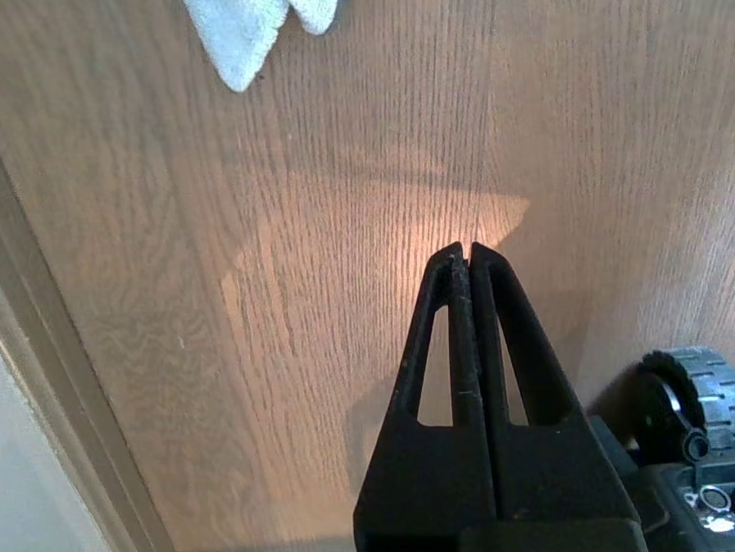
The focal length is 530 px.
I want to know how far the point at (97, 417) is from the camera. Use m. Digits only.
0.535
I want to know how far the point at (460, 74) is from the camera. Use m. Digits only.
0.409
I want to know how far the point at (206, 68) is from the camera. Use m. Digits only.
0.398
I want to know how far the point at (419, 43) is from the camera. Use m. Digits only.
0.396
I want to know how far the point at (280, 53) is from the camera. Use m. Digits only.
0.397
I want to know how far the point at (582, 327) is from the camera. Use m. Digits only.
0.548
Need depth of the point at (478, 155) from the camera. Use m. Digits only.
0.444
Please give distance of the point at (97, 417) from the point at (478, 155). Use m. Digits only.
0.432
